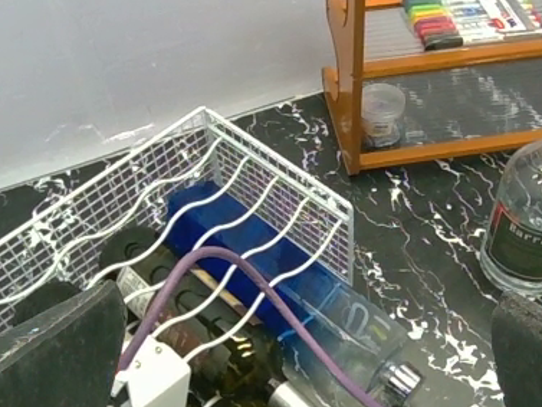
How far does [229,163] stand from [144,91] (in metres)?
0.19

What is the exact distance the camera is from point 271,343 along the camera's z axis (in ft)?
1.84

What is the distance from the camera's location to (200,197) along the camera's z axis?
2.143 ft

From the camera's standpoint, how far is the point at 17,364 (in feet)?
0.32

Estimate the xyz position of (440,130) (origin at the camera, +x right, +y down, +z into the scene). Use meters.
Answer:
(0.223, -0.096, 0.804)

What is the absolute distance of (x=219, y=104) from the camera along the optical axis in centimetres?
86.2

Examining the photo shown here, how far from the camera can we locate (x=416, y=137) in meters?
0.80

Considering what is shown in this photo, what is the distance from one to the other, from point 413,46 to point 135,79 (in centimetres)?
34.4

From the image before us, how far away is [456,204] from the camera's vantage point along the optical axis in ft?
2.36

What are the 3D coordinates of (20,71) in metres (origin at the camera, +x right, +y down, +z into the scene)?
(-0.283, -0.150, 0.730)

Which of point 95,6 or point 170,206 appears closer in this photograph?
point 170,206

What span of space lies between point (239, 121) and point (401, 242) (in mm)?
289

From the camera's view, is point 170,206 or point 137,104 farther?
point 137,104

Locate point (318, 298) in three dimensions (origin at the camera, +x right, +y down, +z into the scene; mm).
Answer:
(44, 87, 567)

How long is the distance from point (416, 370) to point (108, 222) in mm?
398

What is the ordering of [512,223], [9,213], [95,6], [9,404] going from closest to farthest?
1. [9,404]
2. [512,223]
3. [95,6]
4. [9,213]

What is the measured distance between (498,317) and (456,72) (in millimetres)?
797

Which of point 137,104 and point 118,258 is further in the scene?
point 137,104

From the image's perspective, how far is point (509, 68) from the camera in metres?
0.87

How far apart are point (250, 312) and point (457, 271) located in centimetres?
24.6

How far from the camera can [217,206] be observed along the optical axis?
25.37 inches

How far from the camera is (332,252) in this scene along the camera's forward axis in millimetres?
613

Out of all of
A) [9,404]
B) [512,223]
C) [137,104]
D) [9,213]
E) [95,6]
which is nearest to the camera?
[9,404]
